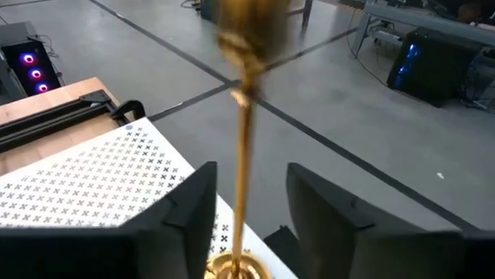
1. Would moving the gripper 19 cm in its pointing direction leave it still before the gold holder at 249,263?
no
2. In this camera frame, is the gold holder at 249,263 above or below where the gripper is pointing, i.e. should it move up or down?
down
